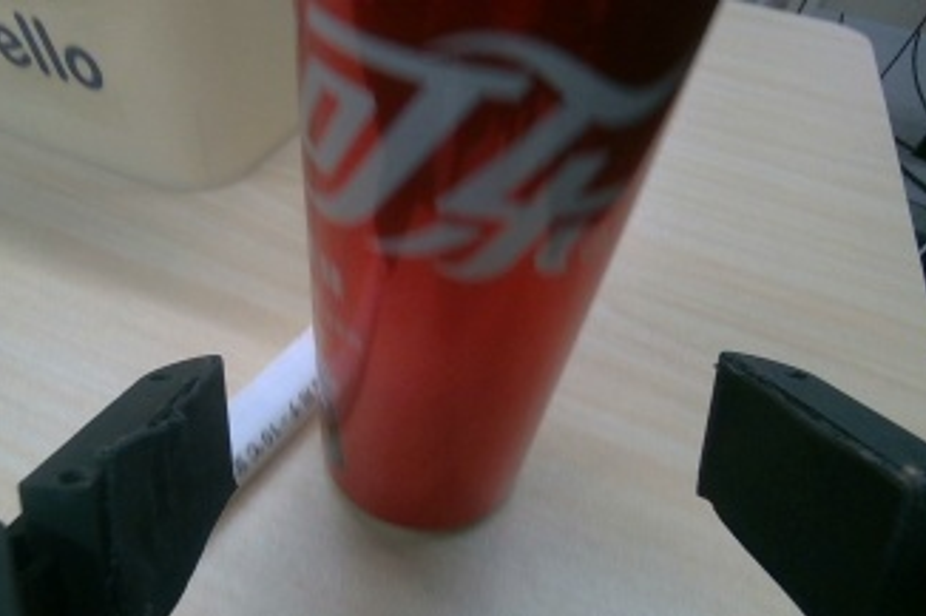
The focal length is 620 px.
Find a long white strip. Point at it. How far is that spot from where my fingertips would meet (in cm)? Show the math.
Where the fingertips would meet: pixel (459, 376), depth ≈ 11.2 cm
Long white strip: pixel (271, 407), depth ≈ 17.1 cm
Ahead = object depth − fingertip depth = 17.1 − 11.2 = 5.9 cm
Right of the fingertips ≈ -4.7 cm
Down from the fingertips ≈ 1.2 cm
Distance = √(ahead² + right² + down²) = √(5.9² + (-4.7)² + 1.2²) = 7.6 cm
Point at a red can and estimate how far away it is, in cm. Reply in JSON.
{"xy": [484, 103], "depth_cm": 7.1}
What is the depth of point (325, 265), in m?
0.11
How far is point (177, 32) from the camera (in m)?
0.20
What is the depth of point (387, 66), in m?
0.07
